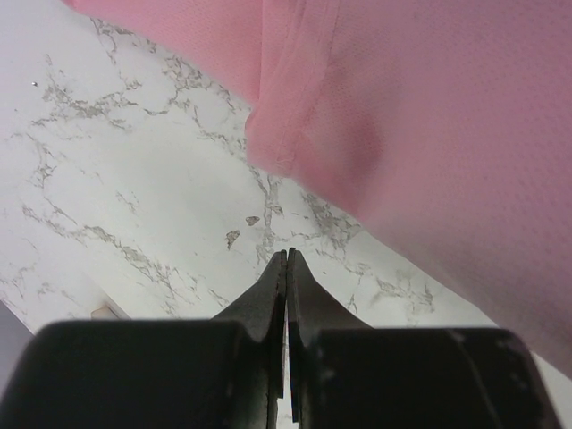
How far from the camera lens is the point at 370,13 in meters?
0.12

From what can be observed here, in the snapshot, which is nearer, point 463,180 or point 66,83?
point 463,180

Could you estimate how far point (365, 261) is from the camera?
170 millimetres

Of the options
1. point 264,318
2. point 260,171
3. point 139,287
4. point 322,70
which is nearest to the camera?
point 264,318

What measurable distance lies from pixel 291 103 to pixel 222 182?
0.213 ft

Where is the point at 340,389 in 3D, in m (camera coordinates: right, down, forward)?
(0.004, 0.015, 0.030)

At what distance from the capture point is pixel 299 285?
0.10 meters

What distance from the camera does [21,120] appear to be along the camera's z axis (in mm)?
254

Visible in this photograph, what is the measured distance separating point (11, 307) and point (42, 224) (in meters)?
0.19

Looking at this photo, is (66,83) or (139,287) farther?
(139,287)

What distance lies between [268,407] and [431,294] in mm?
116

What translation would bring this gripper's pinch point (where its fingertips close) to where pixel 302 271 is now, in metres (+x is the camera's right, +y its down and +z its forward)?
(0.006, 0.000, -0.031)

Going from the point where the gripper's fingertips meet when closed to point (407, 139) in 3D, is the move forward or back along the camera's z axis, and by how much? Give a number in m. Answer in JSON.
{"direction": "back", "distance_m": 0.020}

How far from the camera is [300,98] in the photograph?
5.74 inches

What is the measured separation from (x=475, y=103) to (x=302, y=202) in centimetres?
8.7

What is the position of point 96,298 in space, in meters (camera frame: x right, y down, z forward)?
(-0.173, 0.073, 0.309)

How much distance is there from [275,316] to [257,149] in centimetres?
9.7

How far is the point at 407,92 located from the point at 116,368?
4.85 inches

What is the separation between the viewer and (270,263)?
12.6 cm

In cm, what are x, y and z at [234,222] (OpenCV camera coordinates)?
(-3.2, 0.4, 19.9)

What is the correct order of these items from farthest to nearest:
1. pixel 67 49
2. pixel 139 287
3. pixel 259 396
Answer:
pixel 139 287
pixel 67 49
pixel 259 396

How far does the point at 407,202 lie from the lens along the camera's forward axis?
0.14 m

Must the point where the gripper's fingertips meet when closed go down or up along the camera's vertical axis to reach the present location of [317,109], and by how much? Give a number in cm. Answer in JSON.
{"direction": "up", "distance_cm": 6.3}

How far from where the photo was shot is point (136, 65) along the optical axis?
0.612 ft

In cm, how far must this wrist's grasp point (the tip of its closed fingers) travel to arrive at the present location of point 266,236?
4.5

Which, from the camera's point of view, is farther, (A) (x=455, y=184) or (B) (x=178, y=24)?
(B) (x=178, y=24)

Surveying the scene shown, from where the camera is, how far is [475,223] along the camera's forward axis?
0.394 feet
